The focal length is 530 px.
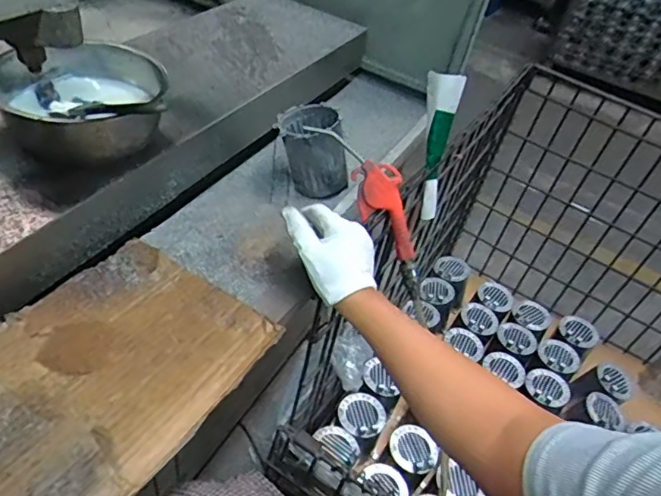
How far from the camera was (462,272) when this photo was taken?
1342 mm

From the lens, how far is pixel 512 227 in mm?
1410

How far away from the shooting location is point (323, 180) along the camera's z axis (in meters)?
0.808

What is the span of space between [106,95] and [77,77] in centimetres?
3.7

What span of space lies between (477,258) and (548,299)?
0.231m

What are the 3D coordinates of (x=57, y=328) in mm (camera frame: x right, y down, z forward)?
(-263, 78, 507)

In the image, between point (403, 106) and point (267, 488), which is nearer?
point (267, 488)

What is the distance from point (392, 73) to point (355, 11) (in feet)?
0.514

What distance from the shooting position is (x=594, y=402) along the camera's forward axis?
108.8 centimetres

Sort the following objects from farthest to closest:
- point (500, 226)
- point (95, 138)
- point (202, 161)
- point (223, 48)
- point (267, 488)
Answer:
point (500, 226) > point (223, 48) > point (202, 161) > point (267, 488) > point (95, 138)

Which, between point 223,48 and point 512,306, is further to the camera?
point 512,306

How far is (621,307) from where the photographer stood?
135.5cm

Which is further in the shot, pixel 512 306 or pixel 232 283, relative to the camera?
pixel 512 306

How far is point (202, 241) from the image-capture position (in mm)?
629

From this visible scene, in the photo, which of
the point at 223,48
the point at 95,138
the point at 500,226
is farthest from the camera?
the point at 500,226

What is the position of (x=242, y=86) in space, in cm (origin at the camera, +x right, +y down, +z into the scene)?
(-13.4, -24.8, 80.6)

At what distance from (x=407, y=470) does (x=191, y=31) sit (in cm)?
84.6

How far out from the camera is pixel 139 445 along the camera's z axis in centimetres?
43.5

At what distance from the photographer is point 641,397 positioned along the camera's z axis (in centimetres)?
130.2

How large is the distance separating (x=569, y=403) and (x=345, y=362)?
579 mm

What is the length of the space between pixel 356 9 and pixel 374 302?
0.824 metres

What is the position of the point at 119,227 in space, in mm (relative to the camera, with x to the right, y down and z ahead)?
(-256, -24, 637)

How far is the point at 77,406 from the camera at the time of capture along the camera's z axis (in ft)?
1.483
